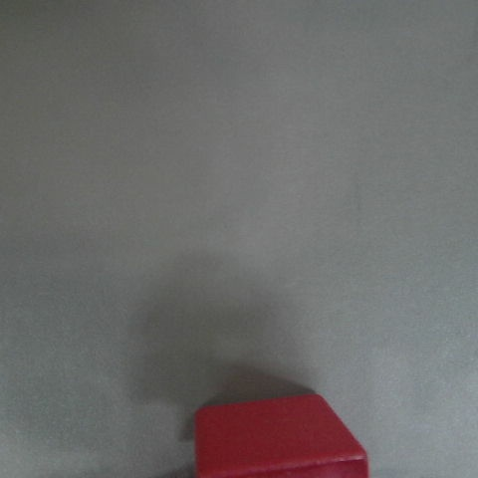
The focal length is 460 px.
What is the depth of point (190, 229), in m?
0.17
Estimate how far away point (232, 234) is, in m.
0.18
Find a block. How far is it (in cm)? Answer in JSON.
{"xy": [275, 443], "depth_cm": 14.1}
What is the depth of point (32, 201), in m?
0.17
